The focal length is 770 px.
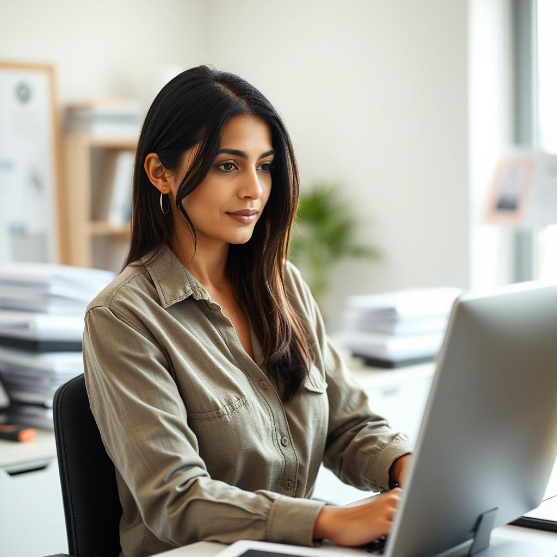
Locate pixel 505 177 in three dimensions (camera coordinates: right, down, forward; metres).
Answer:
(0.86, -0.38, 2.93)

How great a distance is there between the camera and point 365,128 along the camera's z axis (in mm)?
3551

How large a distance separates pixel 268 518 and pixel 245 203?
579 millimetres

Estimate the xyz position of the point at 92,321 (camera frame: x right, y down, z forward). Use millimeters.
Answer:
(-298, 69, 1238)

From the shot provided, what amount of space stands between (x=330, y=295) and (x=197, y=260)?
93.7 inches

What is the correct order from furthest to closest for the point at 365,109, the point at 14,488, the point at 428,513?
1. the point at 365,109
2. the point at 14,488
3. the point at 428,513

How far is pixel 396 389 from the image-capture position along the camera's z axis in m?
2.32

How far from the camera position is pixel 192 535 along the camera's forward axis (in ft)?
3.61

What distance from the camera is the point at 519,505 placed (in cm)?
105

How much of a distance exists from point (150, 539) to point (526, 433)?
2.12 feet

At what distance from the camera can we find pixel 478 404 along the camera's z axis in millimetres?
856

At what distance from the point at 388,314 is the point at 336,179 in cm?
146

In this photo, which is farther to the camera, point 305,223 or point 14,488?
point 305,223

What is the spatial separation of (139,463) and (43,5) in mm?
3163

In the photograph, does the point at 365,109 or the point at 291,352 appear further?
the point at 365,109

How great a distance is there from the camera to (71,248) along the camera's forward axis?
12.6ft

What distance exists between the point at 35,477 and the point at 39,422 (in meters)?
0.20

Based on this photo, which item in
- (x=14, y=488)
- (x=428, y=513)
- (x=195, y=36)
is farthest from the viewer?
(x=195, y=36)

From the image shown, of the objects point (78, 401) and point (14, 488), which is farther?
point (14, 488)

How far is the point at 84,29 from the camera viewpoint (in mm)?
3846

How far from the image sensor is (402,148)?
3.40 metres

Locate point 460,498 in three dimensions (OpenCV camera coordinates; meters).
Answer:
(0.21, 0.25, 0.90)

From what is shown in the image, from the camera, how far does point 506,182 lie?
115 inches
